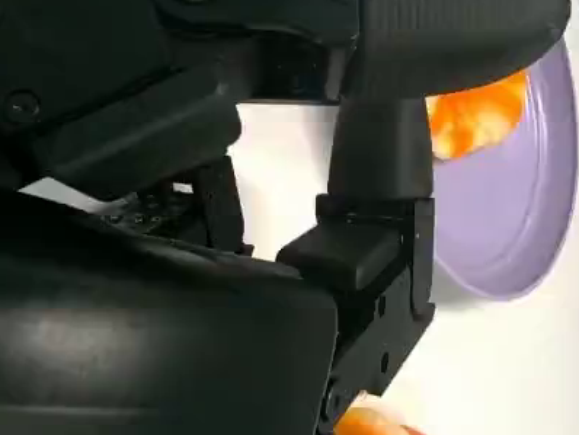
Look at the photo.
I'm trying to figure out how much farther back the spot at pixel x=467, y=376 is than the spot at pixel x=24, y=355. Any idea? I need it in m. roughly 0.247 meters
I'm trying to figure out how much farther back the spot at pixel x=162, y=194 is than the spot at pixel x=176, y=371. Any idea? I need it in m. roughly 0.071 meters
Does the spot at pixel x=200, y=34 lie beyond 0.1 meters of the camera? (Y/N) N
